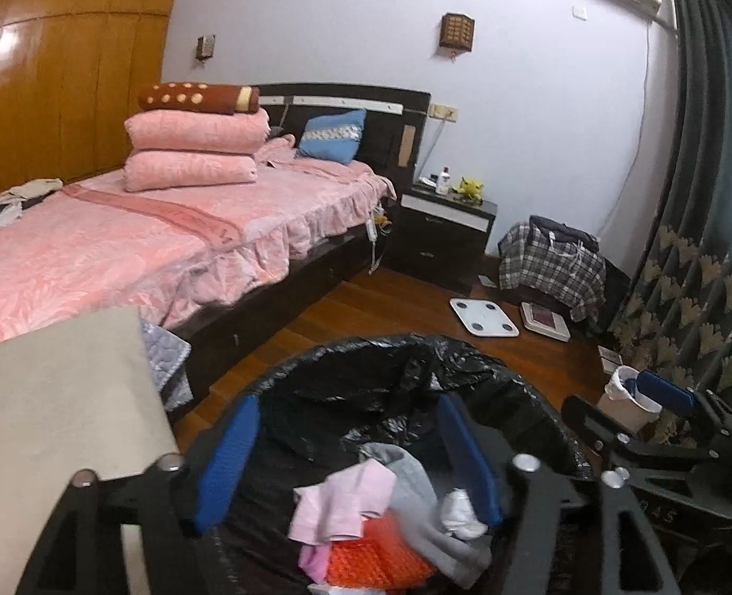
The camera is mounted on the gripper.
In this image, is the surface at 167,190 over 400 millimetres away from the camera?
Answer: Yep.
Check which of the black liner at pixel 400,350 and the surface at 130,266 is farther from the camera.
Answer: The surface at 130,266.
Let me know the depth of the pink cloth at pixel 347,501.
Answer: 24.7 centimetres.
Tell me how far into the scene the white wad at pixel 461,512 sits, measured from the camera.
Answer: 26.9 centimetres.
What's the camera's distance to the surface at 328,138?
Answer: 172.8 centimetres.
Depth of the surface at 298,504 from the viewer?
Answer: 25.7 centimetres.
